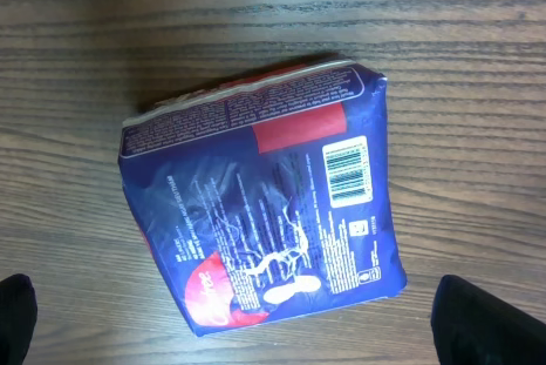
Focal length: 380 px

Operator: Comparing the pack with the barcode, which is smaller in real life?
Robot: The barcode
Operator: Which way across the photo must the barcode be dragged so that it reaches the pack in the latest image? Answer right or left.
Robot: Left
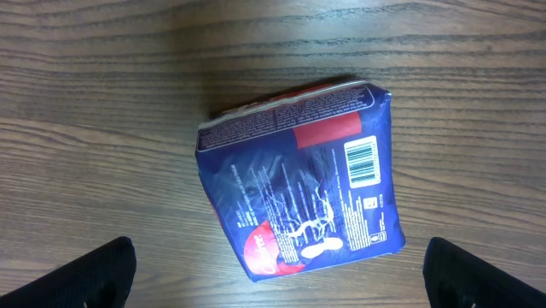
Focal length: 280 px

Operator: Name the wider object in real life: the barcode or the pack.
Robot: The pack
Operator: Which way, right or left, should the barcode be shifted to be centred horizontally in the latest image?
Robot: Left
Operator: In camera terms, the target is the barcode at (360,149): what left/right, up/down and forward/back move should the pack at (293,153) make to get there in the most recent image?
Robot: Right: 1.6 inches / up: 0.1 inches / back: 0.0 inches
